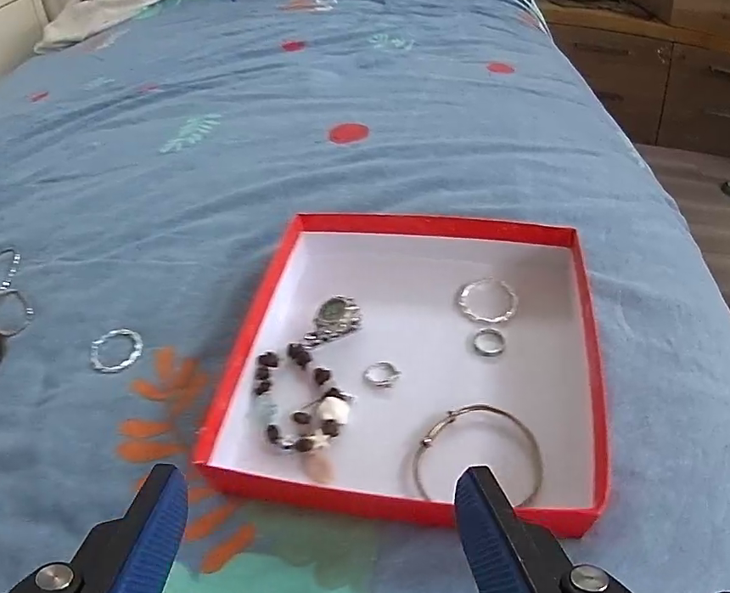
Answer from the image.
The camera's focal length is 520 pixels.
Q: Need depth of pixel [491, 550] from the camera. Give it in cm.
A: Approximately 8.7cm.
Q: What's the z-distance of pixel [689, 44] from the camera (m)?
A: The camera is 1.251m from pixel [689, 44].
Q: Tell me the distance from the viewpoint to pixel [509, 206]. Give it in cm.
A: 42.4cm.
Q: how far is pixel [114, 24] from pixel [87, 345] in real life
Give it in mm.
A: They're about 1312mm apart.
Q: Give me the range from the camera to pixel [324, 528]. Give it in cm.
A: Roughly 24.7cm from the viewpoint.
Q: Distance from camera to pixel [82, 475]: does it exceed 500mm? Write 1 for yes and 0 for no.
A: 0
